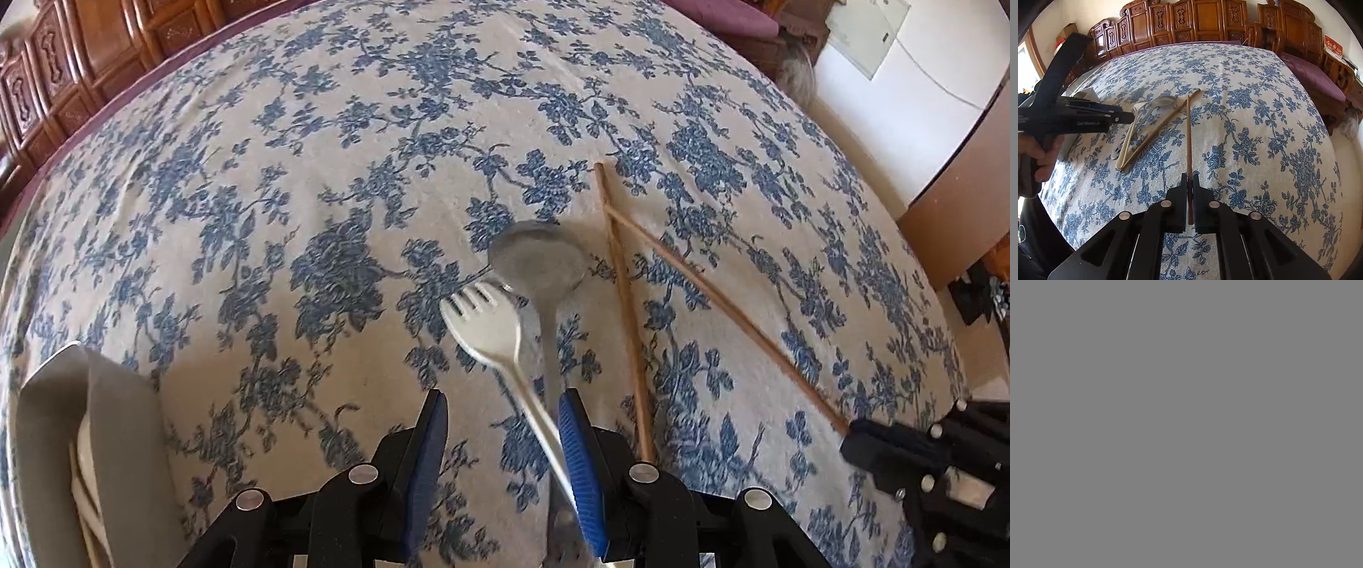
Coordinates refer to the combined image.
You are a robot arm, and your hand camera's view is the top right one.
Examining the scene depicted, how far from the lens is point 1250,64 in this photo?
31.9 centimetres

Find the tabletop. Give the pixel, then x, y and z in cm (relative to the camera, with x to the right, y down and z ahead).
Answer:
(1266, 111), at (13.3, -5.9, 20.0)

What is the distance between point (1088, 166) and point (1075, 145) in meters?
0.098

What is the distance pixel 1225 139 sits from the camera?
0.179m

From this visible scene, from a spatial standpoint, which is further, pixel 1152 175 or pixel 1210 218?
pixel 1152 175

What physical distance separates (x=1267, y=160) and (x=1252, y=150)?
2.6 centimetres

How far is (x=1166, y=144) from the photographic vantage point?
18.7 cm

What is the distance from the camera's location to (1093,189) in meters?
0.158

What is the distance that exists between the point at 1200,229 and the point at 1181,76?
32.6 centimetres

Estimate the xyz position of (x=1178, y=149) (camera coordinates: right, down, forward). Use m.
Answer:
(-0.016, 0.005, 0.181)

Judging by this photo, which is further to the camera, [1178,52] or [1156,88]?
[1178,52]

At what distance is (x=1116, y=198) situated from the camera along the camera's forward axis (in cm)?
14.9

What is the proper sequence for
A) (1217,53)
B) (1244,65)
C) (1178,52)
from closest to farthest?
(1244,65), (1217,53), (1178,52)

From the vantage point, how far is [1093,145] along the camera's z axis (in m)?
0.211

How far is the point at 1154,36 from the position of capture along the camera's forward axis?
97.8 cm

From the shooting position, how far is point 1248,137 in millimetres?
176

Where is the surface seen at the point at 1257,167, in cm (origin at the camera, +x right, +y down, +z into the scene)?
(8.5, 2.8, 14.9)

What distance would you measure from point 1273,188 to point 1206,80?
0.254 m
